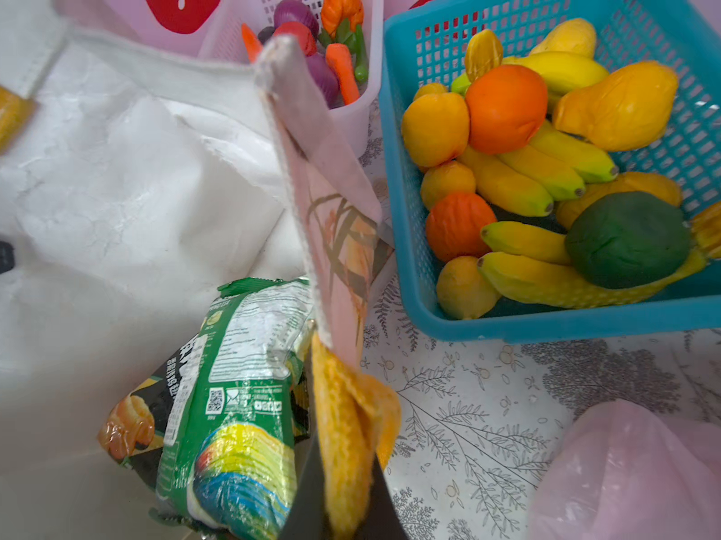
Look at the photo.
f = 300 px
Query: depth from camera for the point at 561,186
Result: ~273 millimeters
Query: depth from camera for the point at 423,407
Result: ~293 millimeters
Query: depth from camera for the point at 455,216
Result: ~283 millimeters
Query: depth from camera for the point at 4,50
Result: ~102 millimeters
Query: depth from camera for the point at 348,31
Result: ~463 millimeters
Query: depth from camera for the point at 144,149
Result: ~148 millimeters
